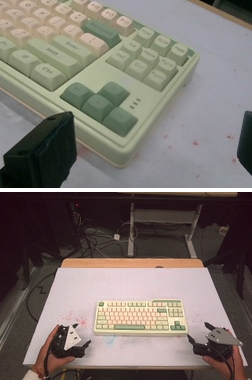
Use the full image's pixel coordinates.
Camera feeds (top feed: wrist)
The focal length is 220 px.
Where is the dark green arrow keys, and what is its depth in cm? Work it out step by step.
Pixel: (100, 103)
Edge pixels: (88, 99), (105, 115)
Span in pixels = √((105 − 88)² + (115 − 99)²) = 23 px
Physical span ≈ 1.7 cm
Depth = focal length × physical span ÷ span in pixels = 220 × 1.7 ÷ 23 = 16.3 cm
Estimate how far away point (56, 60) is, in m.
0.174
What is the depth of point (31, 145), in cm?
7.0
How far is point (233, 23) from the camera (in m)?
0.401
